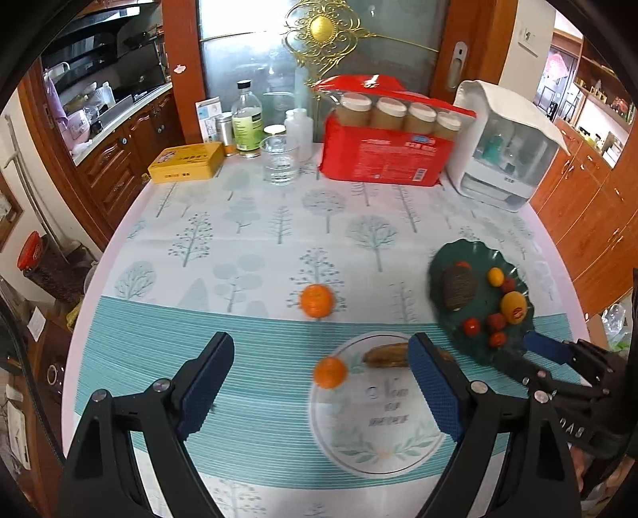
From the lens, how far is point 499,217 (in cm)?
49.6

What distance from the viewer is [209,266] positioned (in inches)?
14.68

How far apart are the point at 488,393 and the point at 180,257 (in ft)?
1.445

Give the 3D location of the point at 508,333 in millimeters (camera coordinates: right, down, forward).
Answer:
(325, 109, 315)

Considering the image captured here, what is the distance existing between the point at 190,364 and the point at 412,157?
0.515m

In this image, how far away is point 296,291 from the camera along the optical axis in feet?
1.175

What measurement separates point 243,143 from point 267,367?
1.641 ft

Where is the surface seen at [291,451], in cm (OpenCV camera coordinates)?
(-3.1, 21.8, 23.6)

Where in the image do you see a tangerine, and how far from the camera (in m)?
[330,371], 0.265 m

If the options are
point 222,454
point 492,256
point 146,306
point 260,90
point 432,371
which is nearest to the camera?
point 432,371

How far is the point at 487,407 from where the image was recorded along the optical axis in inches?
2.23

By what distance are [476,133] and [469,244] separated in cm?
25.1

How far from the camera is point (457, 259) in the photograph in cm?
39.0

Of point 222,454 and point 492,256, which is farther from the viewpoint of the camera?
point 492,256

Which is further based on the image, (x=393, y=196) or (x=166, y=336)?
(x=393, y=196)

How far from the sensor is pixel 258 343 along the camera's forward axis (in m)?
0.312

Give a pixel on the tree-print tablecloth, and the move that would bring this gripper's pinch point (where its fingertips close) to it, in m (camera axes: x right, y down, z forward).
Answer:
(247, 223), offset (-0.126, -0.119, 0.298)

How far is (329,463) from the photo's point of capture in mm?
228

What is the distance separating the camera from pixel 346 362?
0.304m
